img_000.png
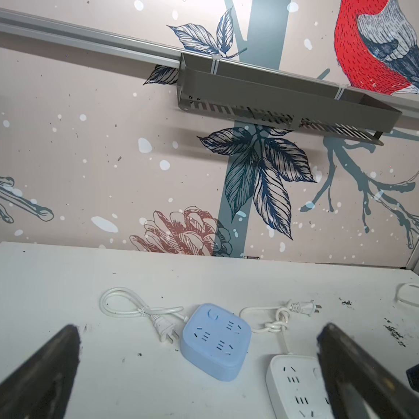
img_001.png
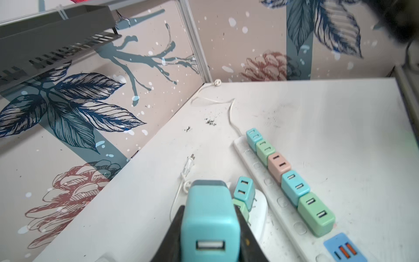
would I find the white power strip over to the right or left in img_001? right
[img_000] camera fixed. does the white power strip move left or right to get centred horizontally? left
